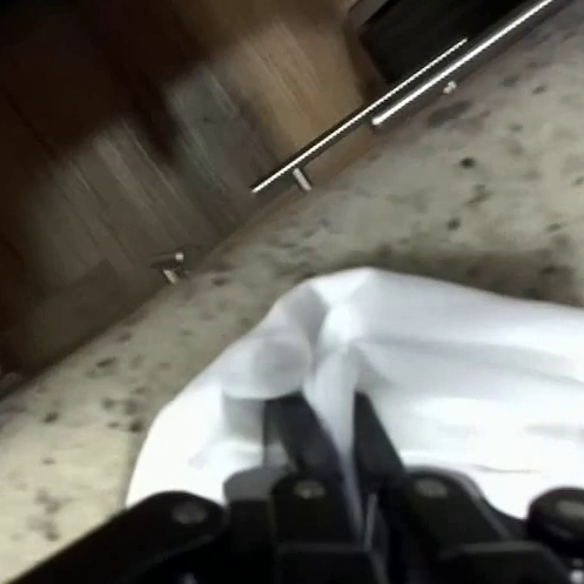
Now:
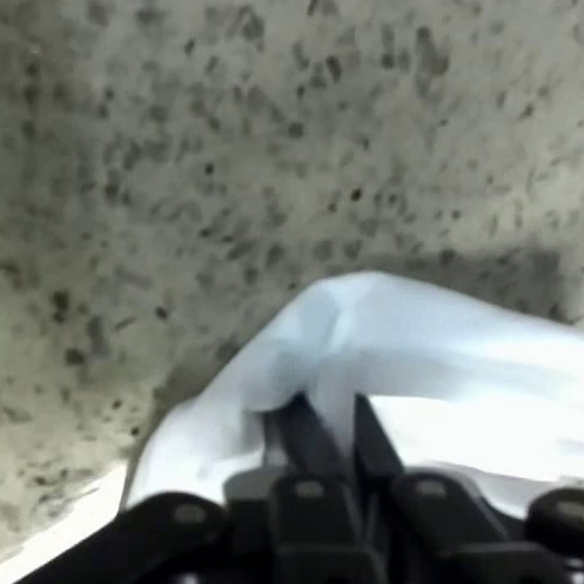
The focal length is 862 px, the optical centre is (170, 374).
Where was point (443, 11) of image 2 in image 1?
out of view
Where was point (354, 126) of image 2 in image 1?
out of view
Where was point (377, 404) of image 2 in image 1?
moved
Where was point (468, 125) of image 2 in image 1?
out of view
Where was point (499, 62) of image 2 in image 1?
out of view
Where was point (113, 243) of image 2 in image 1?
out of view
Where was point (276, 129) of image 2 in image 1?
out of view
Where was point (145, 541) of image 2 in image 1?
on the gripper
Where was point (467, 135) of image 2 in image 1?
out of view
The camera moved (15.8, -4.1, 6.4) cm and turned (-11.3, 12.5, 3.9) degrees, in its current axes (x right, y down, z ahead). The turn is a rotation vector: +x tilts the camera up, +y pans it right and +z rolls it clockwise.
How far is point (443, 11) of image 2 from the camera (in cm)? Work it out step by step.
In image 1: out of view, so can't triangulate
Depth: about 15.8 cm
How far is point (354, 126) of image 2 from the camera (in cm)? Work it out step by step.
In image 1: out of view, so can't triangulate
Depth: about 15.9 cm
